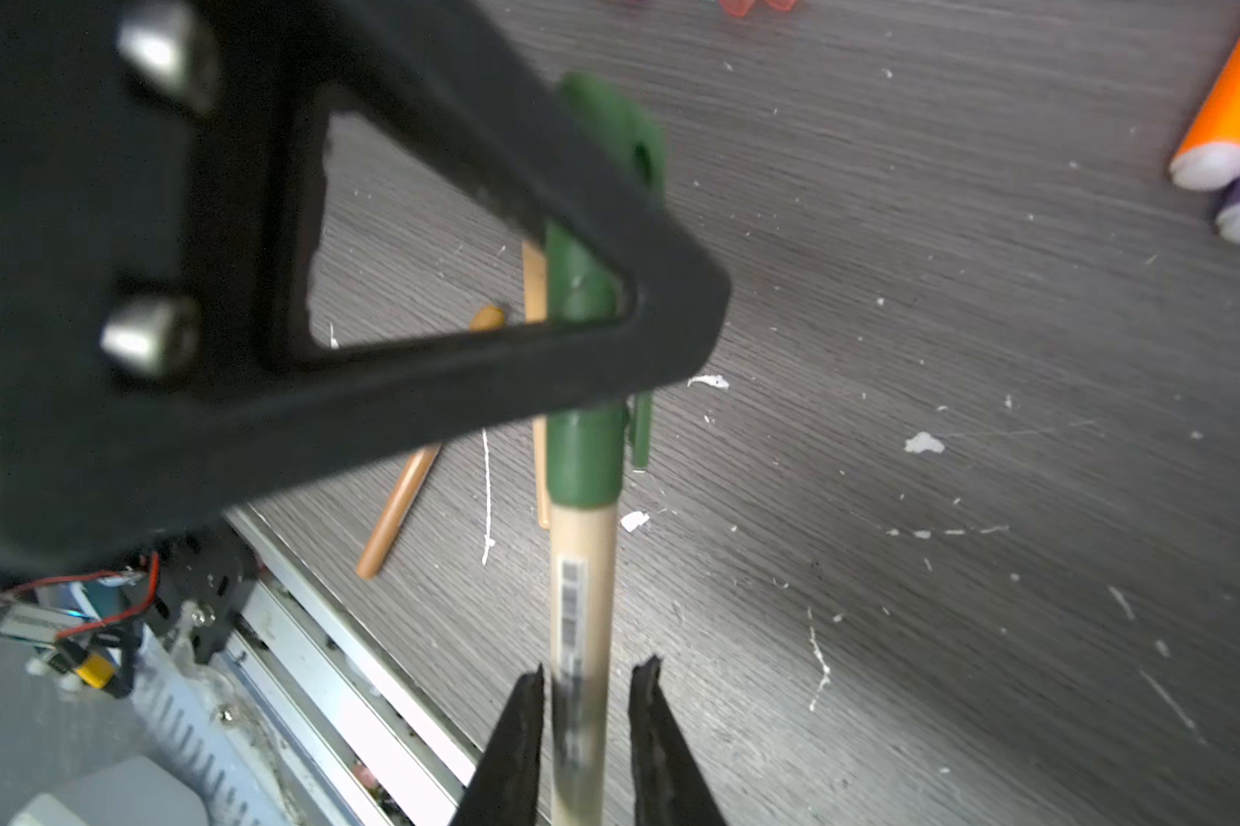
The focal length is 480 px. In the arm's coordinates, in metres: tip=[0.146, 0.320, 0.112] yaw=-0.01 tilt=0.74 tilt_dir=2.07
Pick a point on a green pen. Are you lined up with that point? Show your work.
Green pen: at (573, 732)
Going straight down, the gripper lands at: (585, 696)
Error right in the picture ≈ 0.005 m (measured parallel to the ground, though from here the point appears left of the landing spot)
Error up in the picture ≈ 0.000 m
Picture right, in the arm's axes = (cos(yaw), sin(yaw)) = (cos(-0.01), sin(-0.01)) = (1.000, -0.010)
Picture up, in the arm's axes = (-sin(yaw), cos(yaw)) = (0.010, 1.000)
Move = error right × picture right + error up × picture up = 0.005 × (1.000, -0.010) + 0.000 × (0.010, 1.000) = (0.005, 0.000) m
New position = tip + move = (0.146, 0.320) + (0.005, 0.000) = (0.151, 0.320) m
Length of the move = √(0.005² + 0.000²) = 0.005 m
Lined up (within 0.02 m)? 0.005 < 0.02, so yes
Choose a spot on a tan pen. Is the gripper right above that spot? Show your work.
Tan pen: at (396, 507)
Going straight down, the gripper lands at: (585, 696)
Error right in the picture ≈ -0.136 m
Error up in the picture ≈ 0.034 m
Picture right, in the arm's axes = (cos(yaw), sin(yaw)) = (cos(-0.01), sin(-0.01)) = (1.000, -0.010)
Picture up, in the arm's axes = (-sin(yaw), cos(yaw)) = (0.010, 1.000)
Move = error right × picture right + error up × picture up = -0.136 × (1.000, -0.010) + 0.034 × (0.010, 1.000) = (-0.136, 0.035) m
New position = tip + move = (0.146, 0.320) + (-0.136, 0.035) = (0.010, 0.355) m
Length of the move = √((-0.136)² + 0.035²) = 0.140 m
Lined up (within 0.02 m)? 0.140 ≥ 0.02, so no
